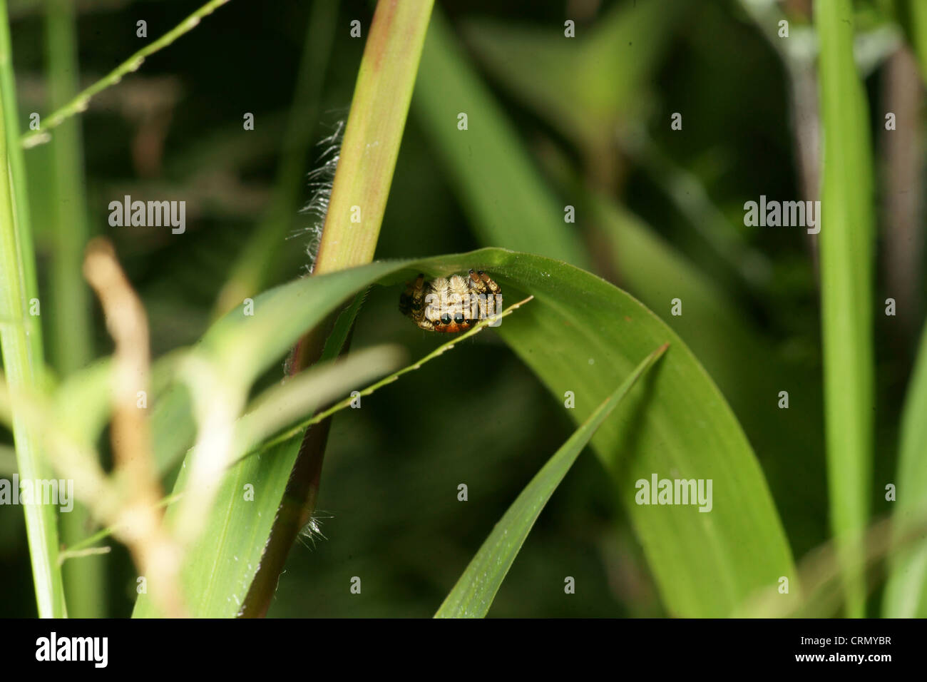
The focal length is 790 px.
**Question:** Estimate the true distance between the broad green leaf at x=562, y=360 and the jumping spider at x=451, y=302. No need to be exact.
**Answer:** ~1 centimetre

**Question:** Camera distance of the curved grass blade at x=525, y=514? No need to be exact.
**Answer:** ~5 centimetres

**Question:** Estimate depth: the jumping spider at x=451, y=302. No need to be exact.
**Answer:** ~7 centimetres

